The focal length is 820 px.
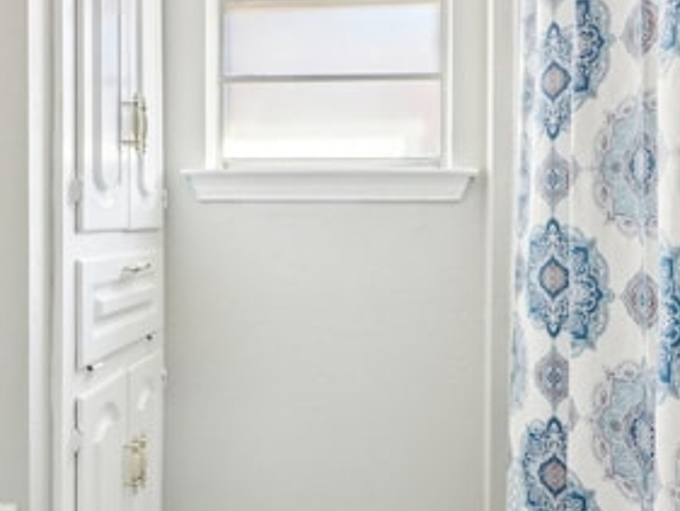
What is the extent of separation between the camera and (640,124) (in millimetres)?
955

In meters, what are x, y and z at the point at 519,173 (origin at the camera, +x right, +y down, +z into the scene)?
(0.34, -0.15, 1.66)

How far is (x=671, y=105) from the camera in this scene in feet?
2.42

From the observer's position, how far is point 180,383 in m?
1.99

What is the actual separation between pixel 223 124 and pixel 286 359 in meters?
0.63

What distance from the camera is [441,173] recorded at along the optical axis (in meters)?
1.95

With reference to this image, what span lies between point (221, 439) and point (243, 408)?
98mm

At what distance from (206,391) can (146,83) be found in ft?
2.41

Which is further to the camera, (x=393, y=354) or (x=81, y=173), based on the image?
(x=393, y=354)

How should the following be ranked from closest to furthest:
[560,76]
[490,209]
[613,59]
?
[613,59] → [560,76] → [490,209]

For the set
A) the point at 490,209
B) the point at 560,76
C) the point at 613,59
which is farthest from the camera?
the point at 490,209

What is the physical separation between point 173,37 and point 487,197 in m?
0.85

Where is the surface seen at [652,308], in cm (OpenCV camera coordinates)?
(34, 6, 93)

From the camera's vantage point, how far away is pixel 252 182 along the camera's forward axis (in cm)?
197

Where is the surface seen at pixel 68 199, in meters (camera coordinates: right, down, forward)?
(-0.44, -0.09, 1.30)

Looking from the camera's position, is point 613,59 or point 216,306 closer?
point 613,59

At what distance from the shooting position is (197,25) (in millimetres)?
2056

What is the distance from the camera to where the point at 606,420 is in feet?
3.37

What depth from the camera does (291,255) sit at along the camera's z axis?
1993 millimetres

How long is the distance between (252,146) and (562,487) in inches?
47.7

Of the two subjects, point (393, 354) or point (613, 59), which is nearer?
point (613, 59)

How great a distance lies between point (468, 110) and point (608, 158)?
96 cm

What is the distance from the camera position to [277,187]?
1.98 metres
